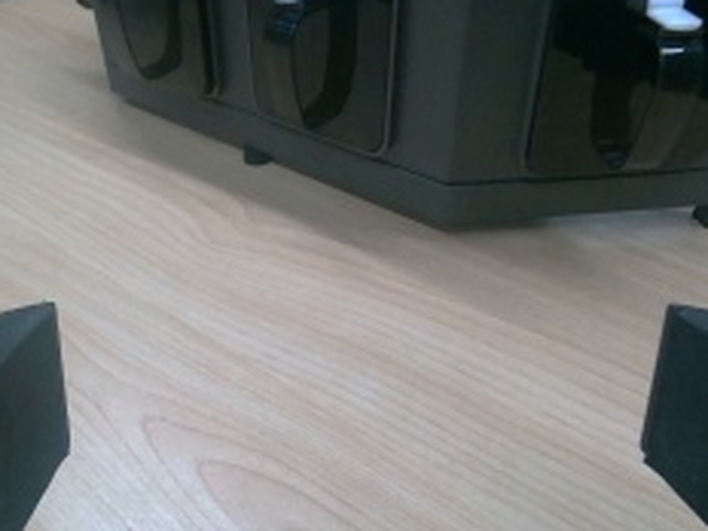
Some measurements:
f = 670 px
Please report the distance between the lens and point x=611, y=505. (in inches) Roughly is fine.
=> 9 in
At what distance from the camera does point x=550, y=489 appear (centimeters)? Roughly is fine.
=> 22 cm
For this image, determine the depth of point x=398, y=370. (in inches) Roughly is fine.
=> 10 in
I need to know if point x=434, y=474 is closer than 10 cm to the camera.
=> No
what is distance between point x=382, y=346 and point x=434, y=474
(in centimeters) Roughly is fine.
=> 6 cm
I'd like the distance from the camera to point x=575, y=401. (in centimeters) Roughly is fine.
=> 25 cm
